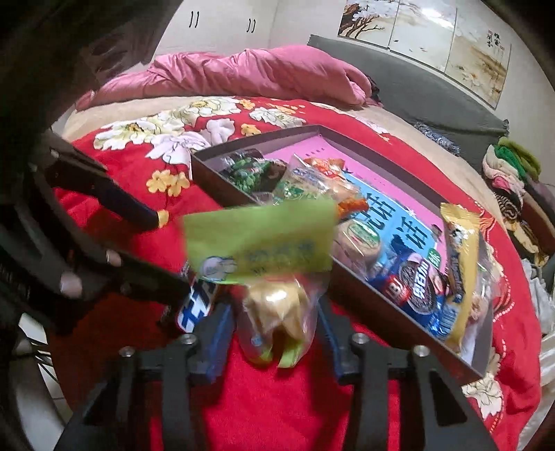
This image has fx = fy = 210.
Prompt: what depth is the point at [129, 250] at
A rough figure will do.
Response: 5 in.

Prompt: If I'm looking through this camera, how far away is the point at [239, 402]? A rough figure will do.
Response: 3 in.

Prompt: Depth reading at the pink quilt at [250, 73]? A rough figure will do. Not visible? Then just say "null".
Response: 21 in.

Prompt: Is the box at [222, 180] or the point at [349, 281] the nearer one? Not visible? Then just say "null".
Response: The point at [349, 281].

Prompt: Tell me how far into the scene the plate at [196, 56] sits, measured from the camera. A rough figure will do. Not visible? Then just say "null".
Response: null

